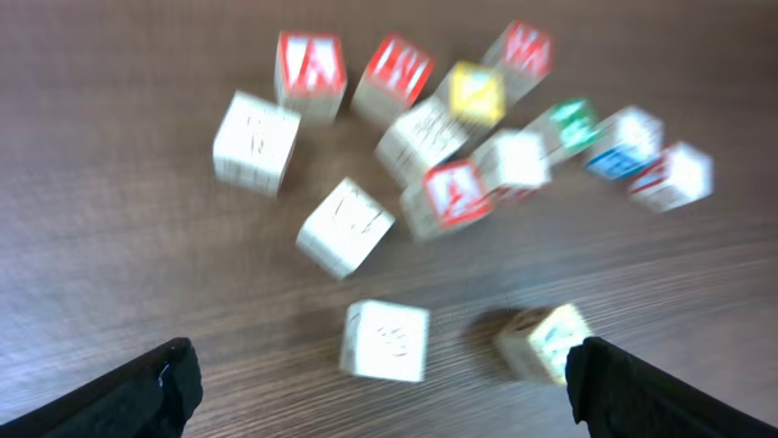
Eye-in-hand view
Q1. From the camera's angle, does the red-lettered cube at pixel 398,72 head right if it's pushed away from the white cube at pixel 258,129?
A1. yes

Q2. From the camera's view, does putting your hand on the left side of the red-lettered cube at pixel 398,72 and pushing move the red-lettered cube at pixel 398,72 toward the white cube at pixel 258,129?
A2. no

